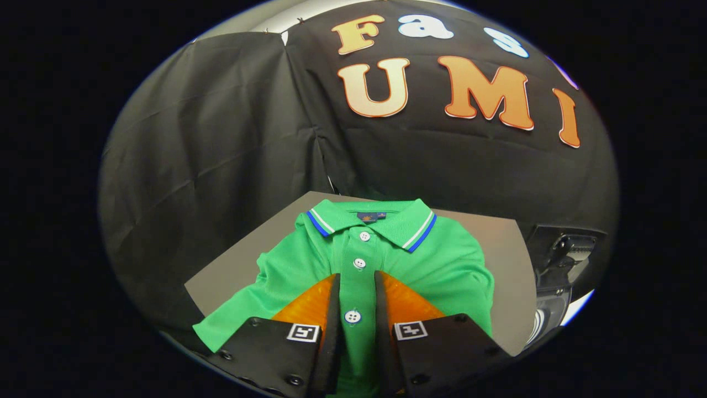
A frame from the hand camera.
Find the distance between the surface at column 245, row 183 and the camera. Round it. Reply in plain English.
It's about 72 cm away.
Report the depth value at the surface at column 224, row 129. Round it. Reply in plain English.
The surface at column 224, row 129 sits about 55 cm away.
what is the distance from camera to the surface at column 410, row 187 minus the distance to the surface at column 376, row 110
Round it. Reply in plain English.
16 cm, approximately.
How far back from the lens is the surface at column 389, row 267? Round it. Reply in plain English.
Roughly 15 cm from the viewpoint.
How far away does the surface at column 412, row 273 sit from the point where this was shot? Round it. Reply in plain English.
I'd say 14 cm.
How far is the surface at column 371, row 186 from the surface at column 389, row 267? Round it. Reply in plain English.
They're about 91 cm apart.
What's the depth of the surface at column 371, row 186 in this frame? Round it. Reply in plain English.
Roughly 104 cm from the viewpoint.
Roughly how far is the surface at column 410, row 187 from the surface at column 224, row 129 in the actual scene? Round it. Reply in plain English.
Just about 96 cm.
